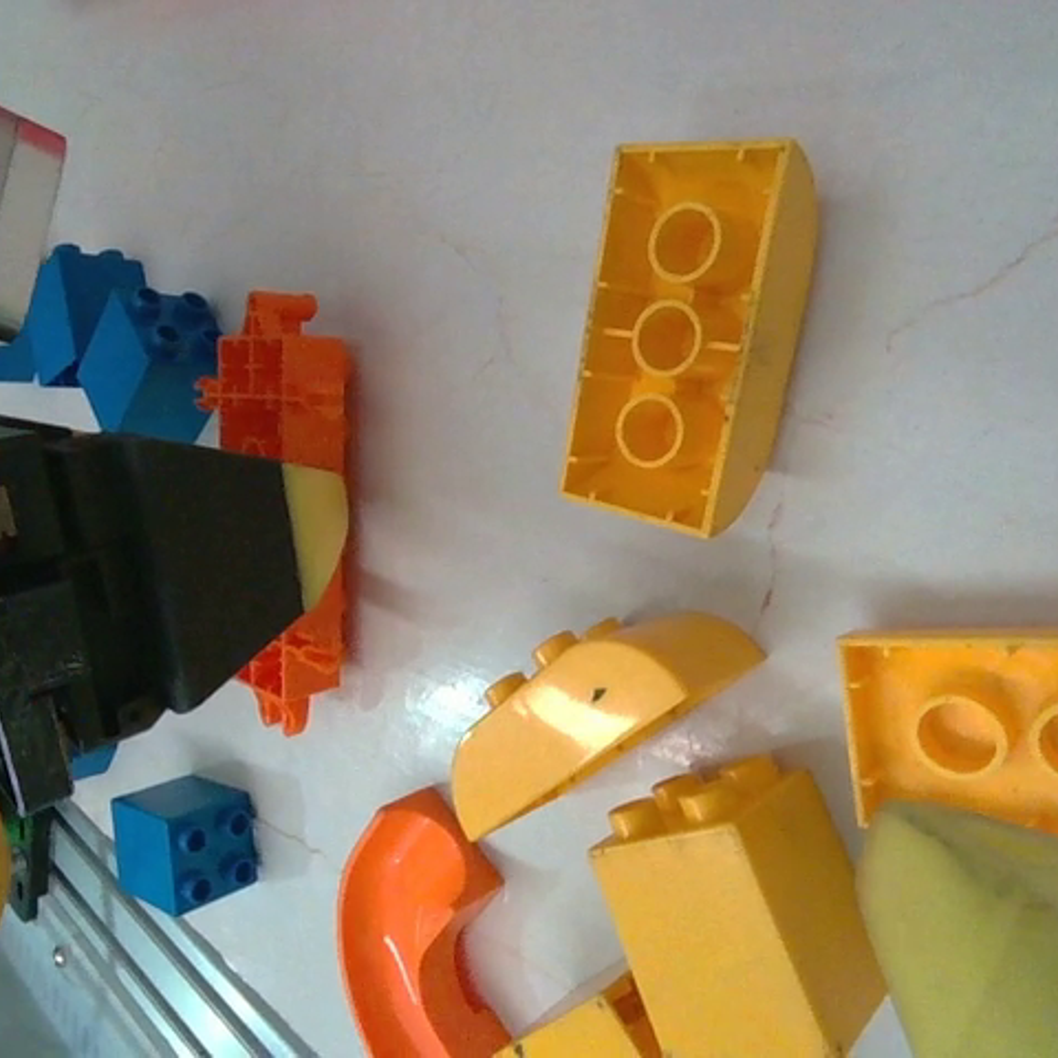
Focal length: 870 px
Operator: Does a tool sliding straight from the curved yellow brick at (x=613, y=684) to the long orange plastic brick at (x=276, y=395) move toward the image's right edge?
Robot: no
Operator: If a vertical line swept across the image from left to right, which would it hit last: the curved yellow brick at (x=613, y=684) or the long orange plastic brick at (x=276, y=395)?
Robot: the curved yellow brick
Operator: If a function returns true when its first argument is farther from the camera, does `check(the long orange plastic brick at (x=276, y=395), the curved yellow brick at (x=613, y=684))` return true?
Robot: yes
